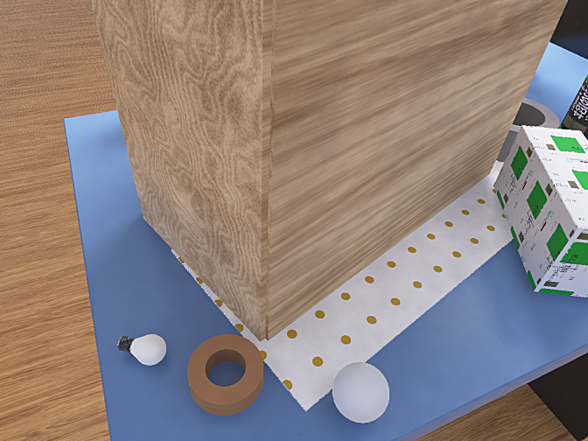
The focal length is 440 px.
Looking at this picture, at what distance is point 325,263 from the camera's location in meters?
0.378

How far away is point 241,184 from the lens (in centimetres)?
28.1

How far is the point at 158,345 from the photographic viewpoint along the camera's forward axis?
352 millimetres

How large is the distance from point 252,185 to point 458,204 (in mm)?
349

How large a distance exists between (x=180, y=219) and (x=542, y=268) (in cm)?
35.1

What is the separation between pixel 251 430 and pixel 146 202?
248mm

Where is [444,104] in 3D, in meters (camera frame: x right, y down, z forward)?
(0.127, -0.098, 0.371)

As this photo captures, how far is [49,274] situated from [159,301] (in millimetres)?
1289

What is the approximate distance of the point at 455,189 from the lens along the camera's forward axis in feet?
1.705

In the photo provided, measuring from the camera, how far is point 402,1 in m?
0.255

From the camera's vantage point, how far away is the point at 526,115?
0.646 metres

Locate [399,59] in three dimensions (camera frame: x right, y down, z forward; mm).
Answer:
(69, -106, 286)

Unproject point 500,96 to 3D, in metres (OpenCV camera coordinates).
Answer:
(0.215, -0.129, 0.456)

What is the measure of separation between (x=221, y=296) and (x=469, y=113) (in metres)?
0.293

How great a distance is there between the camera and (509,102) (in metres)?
0.486

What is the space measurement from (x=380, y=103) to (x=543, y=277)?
26.1cm

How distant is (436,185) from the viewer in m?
0.465

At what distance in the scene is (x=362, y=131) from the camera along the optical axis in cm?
30.3
